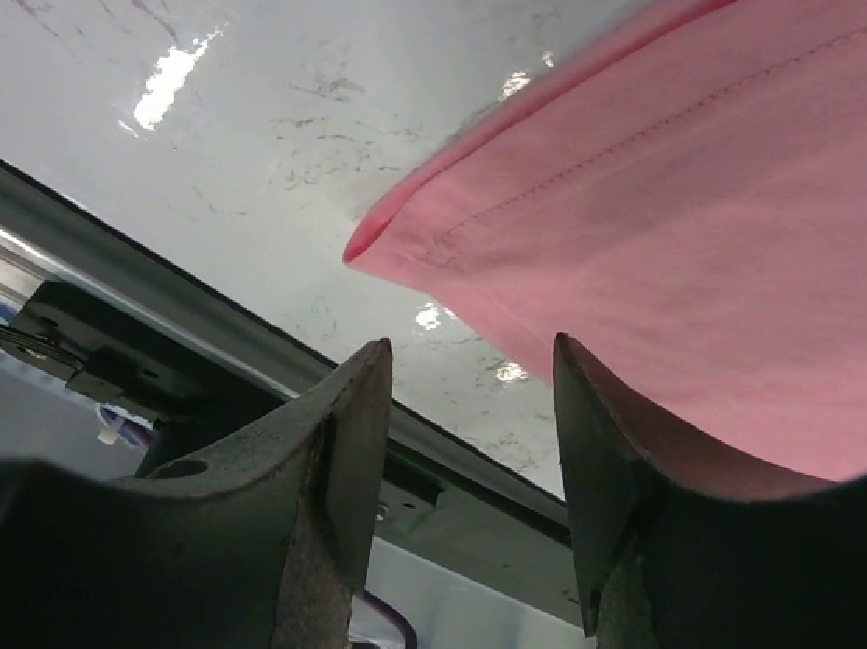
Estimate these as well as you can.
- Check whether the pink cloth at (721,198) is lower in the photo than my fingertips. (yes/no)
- No
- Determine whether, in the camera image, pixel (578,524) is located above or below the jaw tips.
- Below
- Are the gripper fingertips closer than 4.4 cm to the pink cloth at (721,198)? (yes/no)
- No
